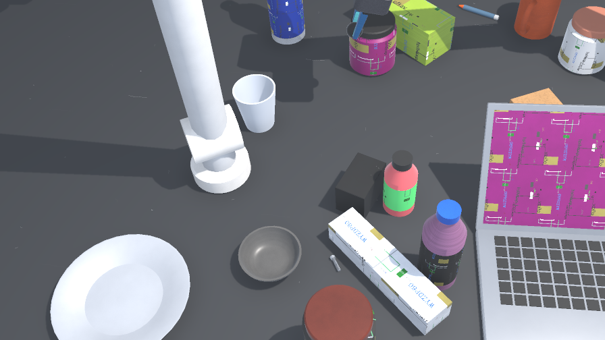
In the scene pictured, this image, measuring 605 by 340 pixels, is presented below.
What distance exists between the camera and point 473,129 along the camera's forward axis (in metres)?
1.049

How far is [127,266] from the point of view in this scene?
922 millimetres

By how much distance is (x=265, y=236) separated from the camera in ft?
3.033

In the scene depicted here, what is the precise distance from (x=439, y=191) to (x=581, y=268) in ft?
0.771

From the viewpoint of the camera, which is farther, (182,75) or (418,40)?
(418,40)

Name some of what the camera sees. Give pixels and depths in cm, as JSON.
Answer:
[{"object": "bowl", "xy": [269, 253], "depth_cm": 91.8}, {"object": "jar", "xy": [585, 42], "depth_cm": 105.6}, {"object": "box", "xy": [360, 185], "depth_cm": 91.9}, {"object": "bottle", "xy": [442, 245], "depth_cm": 77.3}]

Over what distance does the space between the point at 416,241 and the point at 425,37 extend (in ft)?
1.333

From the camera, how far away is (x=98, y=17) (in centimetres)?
133.5

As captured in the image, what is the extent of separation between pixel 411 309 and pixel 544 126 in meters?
0.318

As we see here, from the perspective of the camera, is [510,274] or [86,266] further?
[86,266]

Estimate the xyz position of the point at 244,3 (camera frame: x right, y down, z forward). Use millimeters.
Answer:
(-128, -367, 1328)

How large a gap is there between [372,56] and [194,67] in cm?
42.8

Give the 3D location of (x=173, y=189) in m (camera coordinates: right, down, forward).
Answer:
(-0.216, 0.033, 1.014)

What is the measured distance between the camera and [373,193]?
0.940 meters

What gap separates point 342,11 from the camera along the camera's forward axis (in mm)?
1283

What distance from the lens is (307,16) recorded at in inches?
50.47

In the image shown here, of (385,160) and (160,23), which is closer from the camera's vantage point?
(160,23)

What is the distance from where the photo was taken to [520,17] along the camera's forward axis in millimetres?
1174
